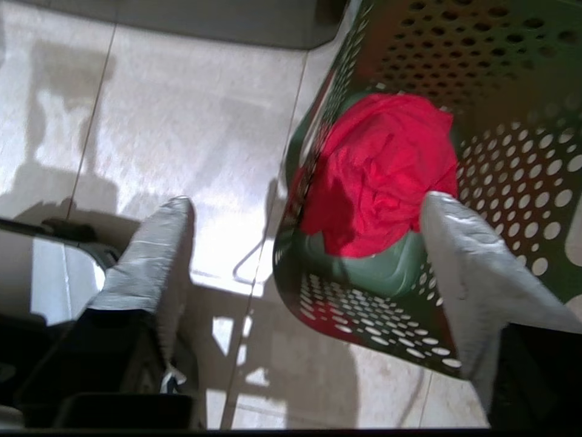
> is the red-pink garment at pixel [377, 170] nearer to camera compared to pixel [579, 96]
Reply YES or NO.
NO.
